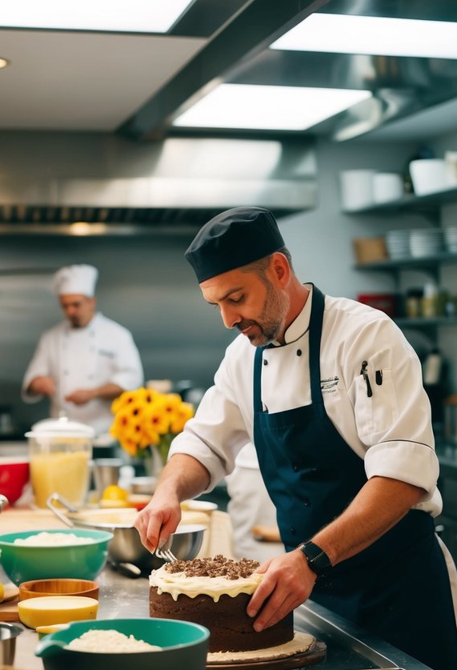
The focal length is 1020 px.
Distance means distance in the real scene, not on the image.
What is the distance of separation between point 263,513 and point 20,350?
3.36 metres

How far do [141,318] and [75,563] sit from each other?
4698 mm

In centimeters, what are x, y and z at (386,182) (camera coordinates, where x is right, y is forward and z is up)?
(101, 656, 98)

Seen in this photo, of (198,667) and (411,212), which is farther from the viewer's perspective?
(411,212)

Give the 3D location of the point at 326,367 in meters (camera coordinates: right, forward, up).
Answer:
(0.23, 2.41, -0.08)

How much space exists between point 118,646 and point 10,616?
732 millimetres

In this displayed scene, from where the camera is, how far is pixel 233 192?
20.2 ft

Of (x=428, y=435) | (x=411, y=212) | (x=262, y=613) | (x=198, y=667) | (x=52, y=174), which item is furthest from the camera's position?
(x=411, y=212)

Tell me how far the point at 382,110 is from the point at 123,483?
1735 millimetres

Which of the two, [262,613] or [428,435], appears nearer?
[262,613]

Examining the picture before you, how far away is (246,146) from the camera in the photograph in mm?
6164

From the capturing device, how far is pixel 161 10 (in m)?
3.00

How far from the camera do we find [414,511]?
93.6 inches

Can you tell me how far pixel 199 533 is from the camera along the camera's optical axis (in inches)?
98.1

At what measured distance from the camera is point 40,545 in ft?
7.38

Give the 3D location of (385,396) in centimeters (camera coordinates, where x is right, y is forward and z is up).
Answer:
(35, 225, -14)

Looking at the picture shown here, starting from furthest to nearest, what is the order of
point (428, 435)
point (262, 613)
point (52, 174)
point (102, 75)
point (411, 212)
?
1. point (411, 212)
2. point (52, 174)
3. point (102, 75)
4. point (428, 435)
5. point (262, 613)

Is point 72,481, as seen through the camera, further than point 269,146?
No

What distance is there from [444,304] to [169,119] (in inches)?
104

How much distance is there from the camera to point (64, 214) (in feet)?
20.2

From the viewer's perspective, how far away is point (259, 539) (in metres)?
3.43

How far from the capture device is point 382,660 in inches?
70.2

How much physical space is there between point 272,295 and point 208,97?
1583mm
